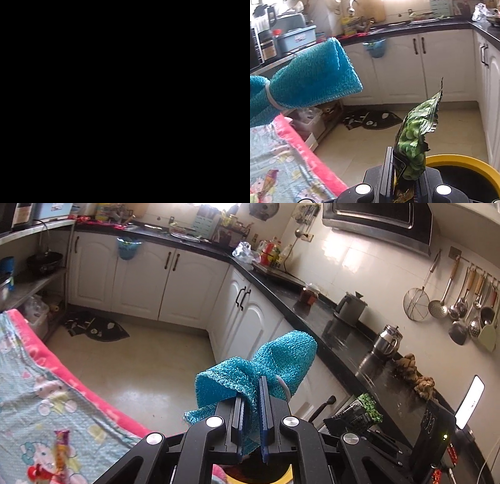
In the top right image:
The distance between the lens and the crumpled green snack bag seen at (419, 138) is 8.5 cm.
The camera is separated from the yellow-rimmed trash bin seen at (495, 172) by 31.0 cm.
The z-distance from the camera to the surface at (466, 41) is 117.8 cm.
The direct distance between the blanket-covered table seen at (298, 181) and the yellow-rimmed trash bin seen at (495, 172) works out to 43.6 cm.
